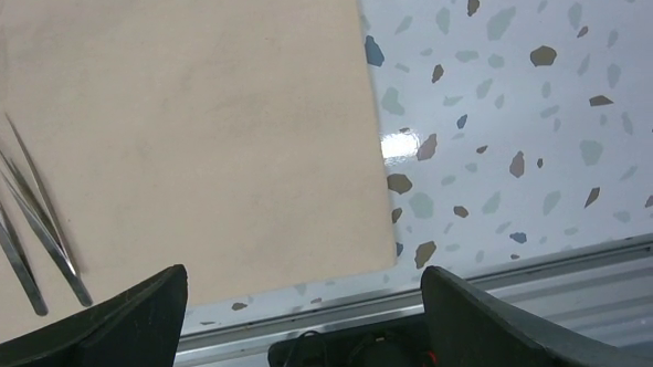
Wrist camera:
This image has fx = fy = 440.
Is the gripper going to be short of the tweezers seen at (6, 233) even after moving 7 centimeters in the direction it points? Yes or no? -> yes
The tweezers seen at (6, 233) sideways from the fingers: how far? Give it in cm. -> left 23.6 centimeters
